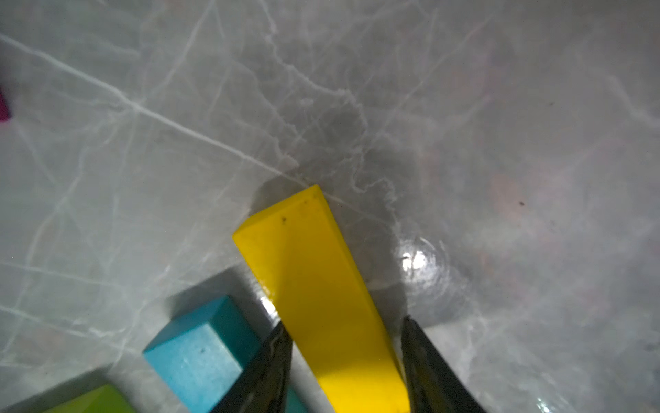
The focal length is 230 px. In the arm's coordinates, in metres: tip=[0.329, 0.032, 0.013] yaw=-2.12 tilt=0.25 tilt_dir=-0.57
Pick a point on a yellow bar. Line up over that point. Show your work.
Yellow bar: at (314, 283)
Going straight down, the gripper lands at: (339, 334)
Offset right in the image ≈ -0.007 m
Offset up in the image ≈ 0.029 m
Image right, in the arm's axes = (cos(yaw), sin(yaw)) = (cos(-2.12), sin(-2.12)) = (-0.522, -0.853)
Image up, in the arm's axes = (-sin(yaw), cos(yaw)) = (0.853, -0.522)
Move = offset right × image right + offset up × image up = -0.007 × (-0.522, -0.853) + 0.029 × (0.853, -0.522) = (0.028, -0.009) m
Goal = tip + move = (0.329, 0.032) + (0.028, -0.009) = (0.357, 0.023) m
Length of the move = √(0.028² + (-0.009)²) = 0.029 m
Lined up to begin with (within 0.02 m)? 0.029 ≥ 0.02, so no
